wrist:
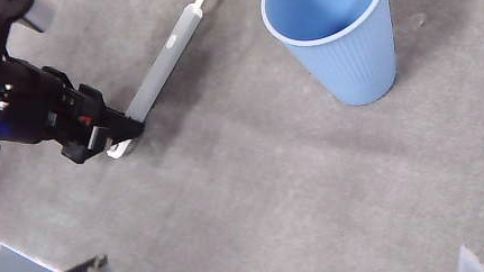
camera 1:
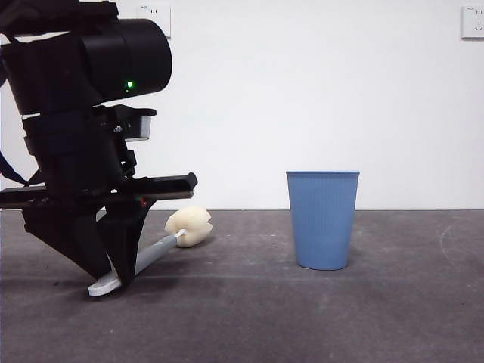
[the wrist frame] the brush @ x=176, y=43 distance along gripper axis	38.8 cm
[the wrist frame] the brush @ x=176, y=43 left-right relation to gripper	left
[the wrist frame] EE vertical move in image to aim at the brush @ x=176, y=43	up
